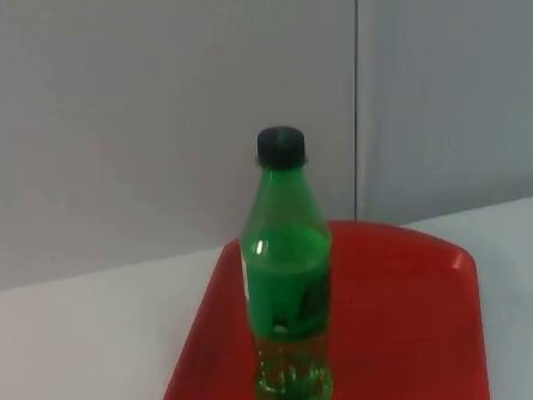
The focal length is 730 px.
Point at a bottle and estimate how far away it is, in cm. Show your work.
Position in the image: (286, 235)
Endpoints: (243, 273), (329, 272)
Size in the image = √((329 - 243)² + (273 - 272)²) = 86 px
Real size ≈ 5.7 cm
Distance = focal length · real size / size in the image = 730 · 5.7 / 86 = 48.4 cm
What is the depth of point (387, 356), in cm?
63.5
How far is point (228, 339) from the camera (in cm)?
64.4
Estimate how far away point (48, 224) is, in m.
0.682
